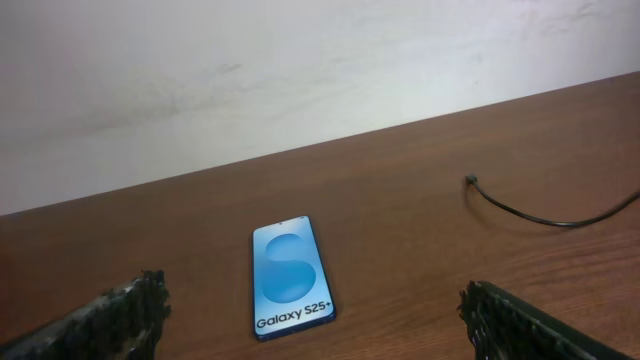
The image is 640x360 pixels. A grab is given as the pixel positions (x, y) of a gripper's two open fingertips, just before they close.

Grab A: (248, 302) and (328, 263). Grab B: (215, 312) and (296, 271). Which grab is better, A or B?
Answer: A

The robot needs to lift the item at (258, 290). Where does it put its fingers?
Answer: [[247, 280], [328, 257]]

